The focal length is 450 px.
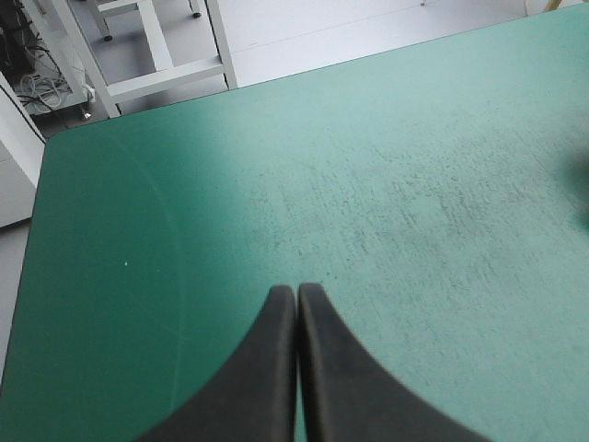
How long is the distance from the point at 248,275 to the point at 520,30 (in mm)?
683

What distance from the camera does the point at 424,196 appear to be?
59.5cm

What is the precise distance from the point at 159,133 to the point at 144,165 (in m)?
0.08

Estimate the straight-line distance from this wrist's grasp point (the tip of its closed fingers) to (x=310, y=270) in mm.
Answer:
422

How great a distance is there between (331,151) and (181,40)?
236.8 centimetres

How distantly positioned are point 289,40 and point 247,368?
9.002ft

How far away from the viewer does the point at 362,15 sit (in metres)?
2.76

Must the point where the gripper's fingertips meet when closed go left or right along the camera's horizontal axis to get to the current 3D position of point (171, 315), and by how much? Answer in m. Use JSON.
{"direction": "left", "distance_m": 0.137}

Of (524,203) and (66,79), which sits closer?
(524,203)

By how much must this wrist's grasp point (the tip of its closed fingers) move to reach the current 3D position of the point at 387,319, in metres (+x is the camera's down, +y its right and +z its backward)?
(0.097, 0.101, -0.365)

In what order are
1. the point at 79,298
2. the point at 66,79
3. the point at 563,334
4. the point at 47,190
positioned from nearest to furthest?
the point at 563,334 → the point at 79,298 → the point at 47,190 → the point at 66,79

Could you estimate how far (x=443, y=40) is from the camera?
0.85 metres

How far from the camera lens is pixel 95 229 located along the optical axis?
62.5 centimetres

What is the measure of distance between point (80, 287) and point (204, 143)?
284 mm

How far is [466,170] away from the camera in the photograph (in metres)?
0.62

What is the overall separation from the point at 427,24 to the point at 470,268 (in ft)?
7.92

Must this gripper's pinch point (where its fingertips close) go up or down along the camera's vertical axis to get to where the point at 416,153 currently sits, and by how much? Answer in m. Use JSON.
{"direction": "up", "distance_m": 0.096}

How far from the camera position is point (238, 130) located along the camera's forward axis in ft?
2.42

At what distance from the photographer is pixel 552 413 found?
40.5cm

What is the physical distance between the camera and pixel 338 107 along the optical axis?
749 millimetres

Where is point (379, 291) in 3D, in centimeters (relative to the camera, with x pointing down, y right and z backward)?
(10.4, 9.9, -50.8)

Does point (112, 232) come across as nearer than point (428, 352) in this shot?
No

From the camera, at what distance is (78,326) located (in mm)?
524

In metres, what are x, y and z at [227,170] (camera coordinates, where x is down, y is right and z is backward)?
(-0.041, -0.094, -0.675)

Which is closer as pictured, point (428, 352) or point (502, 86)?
point (428, 352)

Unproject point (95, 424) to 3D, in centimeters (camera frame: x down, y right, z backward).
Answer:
(22.0, -19.0, -44.7)

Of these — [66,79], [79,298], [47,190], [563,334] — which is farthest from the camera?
[66,79]
